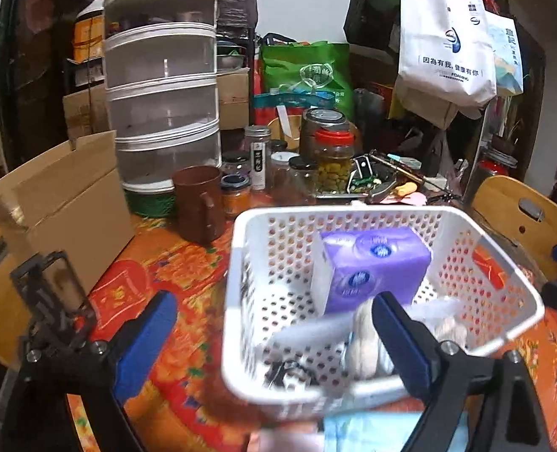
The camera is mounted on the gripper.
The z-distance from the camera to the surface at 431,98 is 0.655 meters.
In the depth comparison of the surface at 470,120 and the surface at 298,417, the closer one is the surface at 298,417.
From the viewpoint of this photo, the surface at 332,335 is 0.232 meters away.
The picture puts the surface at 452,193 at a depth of 0.618 meters.
